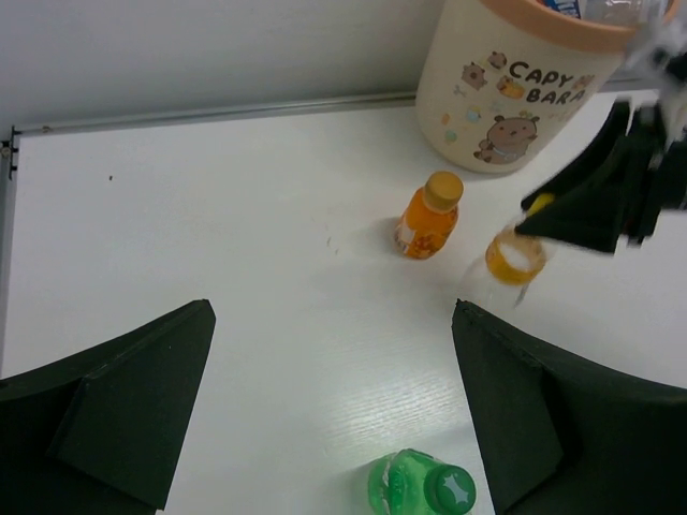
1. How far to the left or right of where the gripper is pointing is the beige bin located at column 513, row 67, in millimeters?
193 mm right, approximately.
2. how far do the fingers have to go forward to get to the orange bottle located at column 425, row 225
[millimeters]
It's 253 mm.
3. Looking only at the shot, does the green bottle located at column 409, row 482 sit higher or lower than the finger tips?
The green bottle located at column 409, row 482 is lower in the shot.
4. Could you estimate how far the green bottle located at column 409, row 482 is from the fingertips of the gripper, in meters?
Close to 0.219 m.
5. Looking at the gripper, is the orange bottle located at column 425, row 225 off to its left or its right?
Right, I think.
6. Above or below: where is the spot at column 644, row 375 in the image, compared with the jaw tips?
The spot at column 644, row 375 appears below the jaw tips in the image.
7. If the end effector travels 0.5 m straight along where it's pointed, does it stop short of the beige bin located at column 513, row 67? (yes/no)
No.
